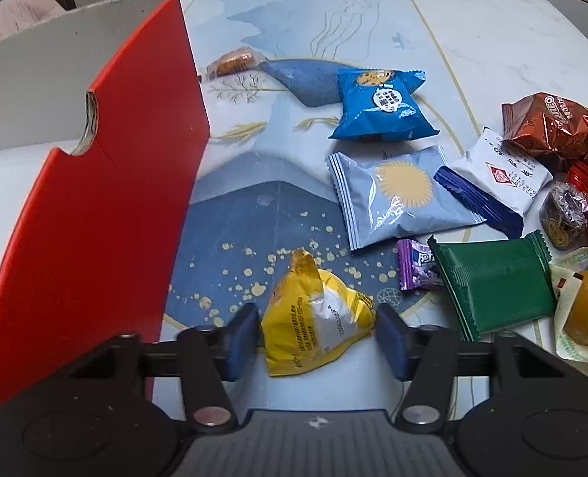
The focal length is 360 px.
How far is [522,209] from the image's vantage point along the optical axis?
0.586 feet

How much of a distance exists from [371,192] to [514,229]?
0.301ft

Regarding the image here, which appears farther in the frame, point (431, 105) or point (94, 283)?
point (431, 105)

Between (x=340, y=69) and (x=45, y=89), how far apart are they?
24.2cm

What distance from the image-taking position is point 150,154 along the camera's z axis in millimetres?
155

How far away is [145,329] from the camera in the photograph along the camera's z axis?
15.4 centimetres

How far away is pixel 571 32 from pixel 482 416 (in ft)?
2.00

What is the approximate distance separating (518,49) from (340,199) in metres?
0.32

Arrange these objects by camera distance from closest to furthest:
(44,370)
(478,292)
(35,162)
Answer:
(44,370), (478,292), (35,162)

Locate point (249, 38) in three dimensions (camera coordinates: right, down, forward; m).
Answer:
(-0.047, -0.198, 0.312)

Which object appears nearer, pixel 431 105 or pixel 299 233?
pixel 299 233

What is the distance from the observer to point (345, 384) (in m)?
0.15

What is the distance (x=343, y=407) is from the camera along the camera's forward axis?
0.490 feet

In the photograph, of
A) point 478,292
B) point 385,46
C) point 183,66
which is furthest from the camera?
point 385,46

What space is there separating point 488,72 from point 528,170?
0.15 meters

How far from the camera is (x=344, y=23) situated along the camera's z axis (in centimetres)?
32.4

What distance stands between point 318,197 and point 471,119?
0.475ft

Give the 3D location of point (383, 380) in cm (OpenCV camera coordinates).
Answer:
(4.1, 6.8, 15.5)

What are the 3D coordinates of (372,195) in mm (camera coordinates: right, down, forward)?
(42, -23, 187)

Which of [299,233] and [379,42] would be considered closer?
[299,233]

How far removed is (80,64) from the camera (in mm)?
188

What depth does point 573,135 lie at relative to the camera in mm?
175

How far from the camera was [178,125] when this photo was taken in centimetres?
18.3
